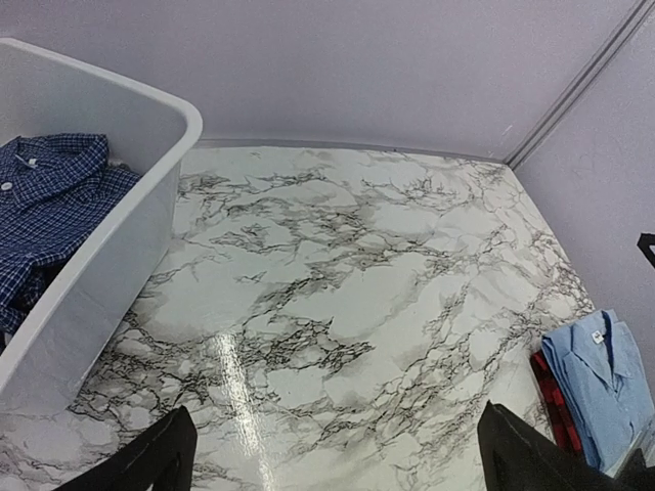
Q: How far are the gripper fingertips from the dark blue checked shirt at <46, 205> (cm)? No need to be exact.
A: 30cm.
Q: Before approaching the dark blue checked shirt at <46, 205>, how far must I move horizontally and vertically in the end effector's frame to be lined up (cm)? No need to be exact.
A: Left 25cm, then up 3cm.
